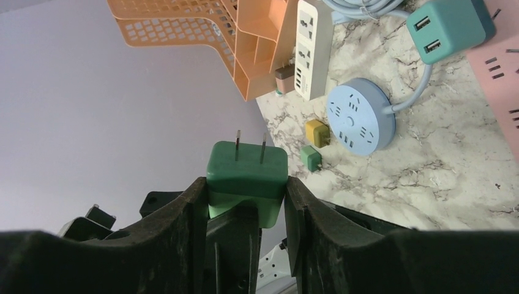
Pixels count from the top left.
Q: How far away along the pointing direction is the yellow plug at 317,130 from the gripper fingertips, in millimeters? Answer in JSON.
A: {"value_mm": 258}
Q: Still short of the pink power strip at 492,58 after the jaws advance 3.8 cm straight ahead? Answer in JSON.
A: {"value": true}
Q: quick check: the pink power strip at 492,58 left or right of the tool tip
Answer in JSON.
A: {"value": "right"}
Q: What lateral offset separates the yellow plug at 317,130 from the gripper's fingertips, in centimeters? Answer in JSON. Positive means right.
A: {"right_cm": 11.4}
